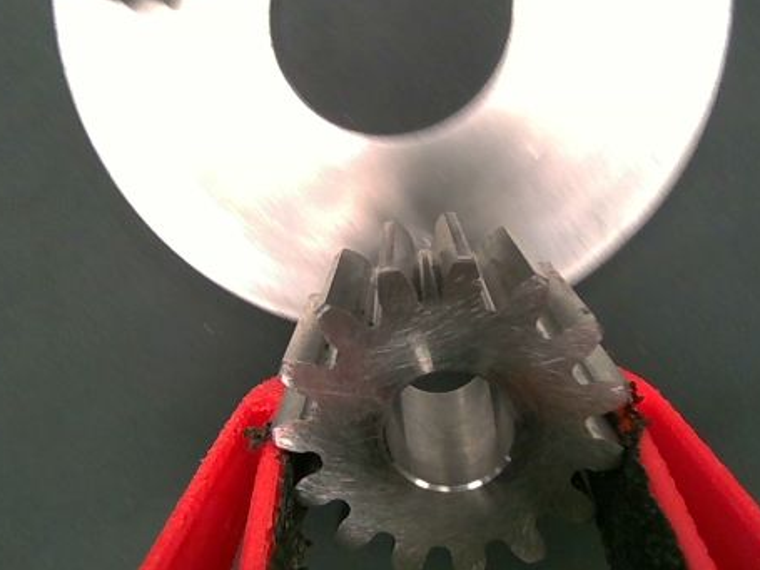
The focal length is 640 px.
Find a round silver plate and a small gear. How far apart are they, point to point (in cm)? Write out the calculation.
Round silver plate: at (580, 132), depth: about 13.7 cm
Small gear: at (456, 331), depth: about 7.1 cm
Gap in the image plane: about 4.5 cm
Depth gap = 13.7 - 7.1 = 6.6 cm
Total distance = sqrt(gap in the image plane^2 + depth gap^2) = sqrt(4.5^2 + 6.6^2) = 8.0 cm
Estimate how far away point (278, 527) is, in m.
0.07
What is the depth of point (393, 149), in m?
0.14
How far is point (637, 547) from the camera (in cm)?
6.9
